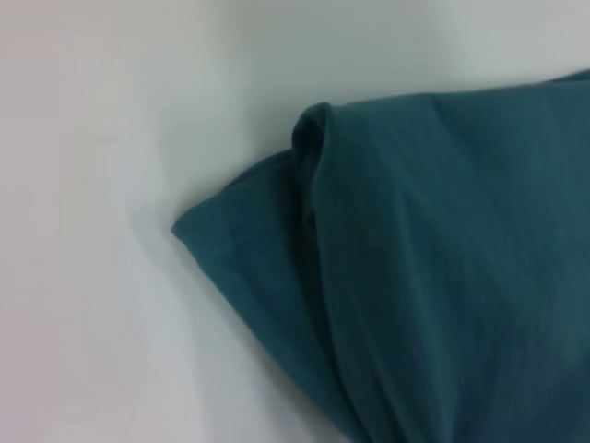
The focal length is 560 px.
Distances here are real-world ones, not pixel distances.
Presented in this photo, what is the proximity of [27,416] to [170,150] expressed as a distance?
9.9cm

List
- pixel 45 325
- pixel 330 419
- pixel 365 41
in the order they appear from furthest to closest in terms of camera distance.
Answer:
pixel 365 41
pixel 330 419
pixel 45 325

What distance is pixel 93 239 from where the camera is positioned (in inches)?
7.49

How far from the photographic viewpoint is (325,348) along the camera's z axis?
0.211m

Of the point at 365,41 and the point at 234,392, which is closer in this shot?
the point at 234,392

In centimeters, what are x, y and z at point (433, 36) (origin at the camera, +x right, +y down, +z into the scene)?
(6.9, -9.0, 27.0)

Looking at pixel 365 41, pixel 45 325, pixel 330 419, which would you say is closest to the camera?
pixel 45 325

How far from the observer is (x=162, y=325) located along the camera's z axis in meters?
0.196

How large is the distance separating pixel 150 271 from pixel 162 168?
0.038 m

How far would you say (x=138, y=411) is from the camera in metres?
0.186

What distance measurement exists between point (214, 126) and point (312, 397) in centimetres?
10.8

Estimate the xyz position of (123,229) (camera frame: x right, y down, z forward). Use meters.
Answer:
(-0.057, 0.001, 0.195)

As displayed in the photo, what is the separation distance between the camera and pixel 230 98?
0.724ft

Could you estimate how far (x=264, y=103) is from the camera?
226mm

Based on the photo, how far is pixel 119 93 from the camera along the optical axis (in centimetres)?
20.4

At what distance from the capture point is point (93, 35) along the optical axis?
0.204 meters

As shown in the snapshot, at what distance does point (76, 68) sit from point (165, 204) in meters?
0.056

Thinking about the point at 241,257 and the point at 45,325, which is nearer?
the point at 45,325

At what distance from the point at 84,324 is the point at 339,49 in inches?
6.06

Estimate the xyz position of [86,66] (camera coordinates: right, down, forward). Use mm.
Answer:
(-72, -56, 201)

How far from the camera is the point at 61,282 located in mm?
184

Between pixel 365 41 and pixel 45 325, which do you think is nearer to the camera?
pixel 45 325

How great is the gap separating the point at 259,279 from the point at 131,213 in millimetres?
52
